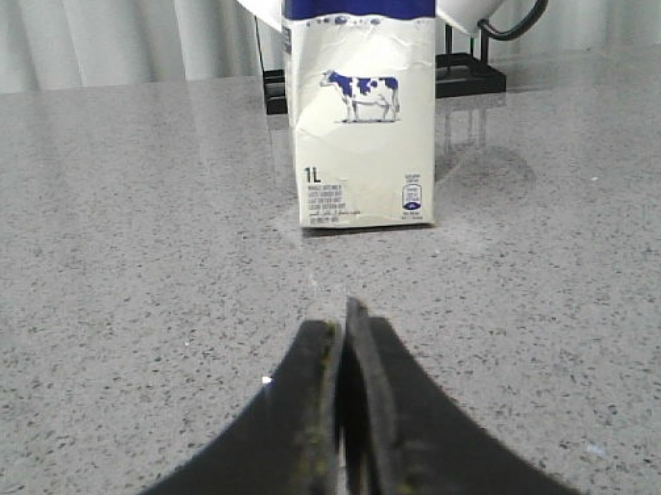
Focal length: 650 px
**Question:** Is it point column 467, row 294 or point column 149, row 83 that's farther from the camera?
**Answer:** Point column 149, row 83.

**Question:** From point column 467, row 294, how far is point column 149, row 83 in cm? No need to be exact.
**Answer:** 56 cm.

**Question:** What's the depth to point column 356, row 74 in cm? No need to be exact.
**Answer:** 31 cm.

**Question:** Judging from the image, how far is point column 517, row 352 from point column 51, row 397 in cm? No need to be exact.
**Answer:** 17 cm.

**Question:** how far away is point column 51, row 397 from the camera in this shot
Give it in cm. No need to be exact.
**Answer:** 24 cm.

